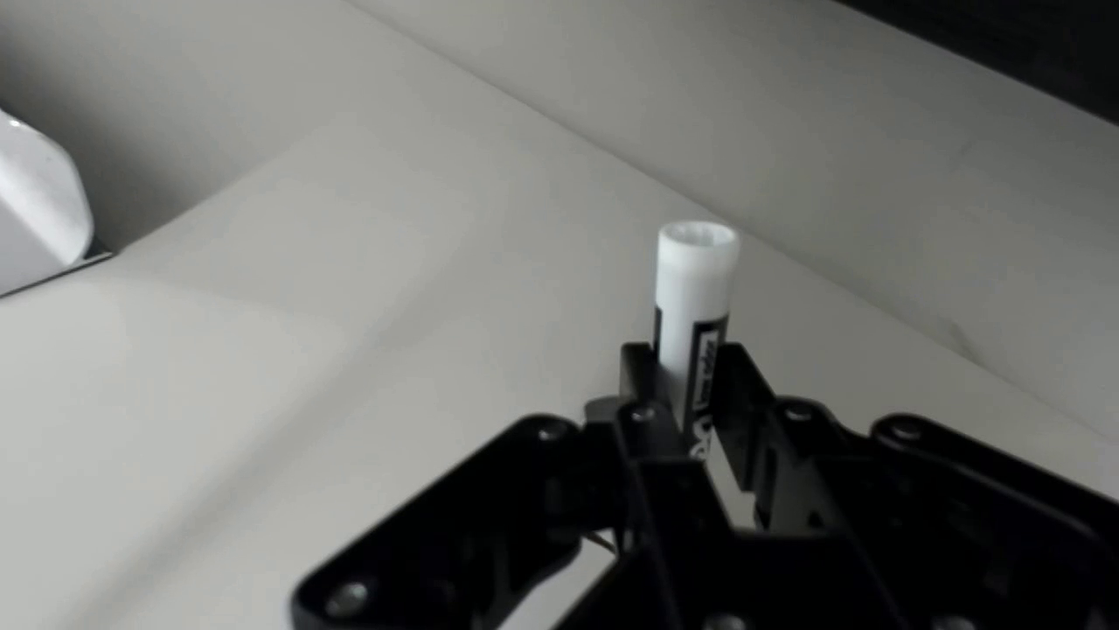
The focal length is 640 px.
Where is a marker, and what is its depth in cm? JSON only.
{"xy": [697, 243], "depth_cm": 14.9}
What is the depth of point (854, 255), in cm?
37.8
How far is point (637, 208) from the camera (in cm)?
36.3
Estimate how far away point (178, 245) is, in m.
0.258
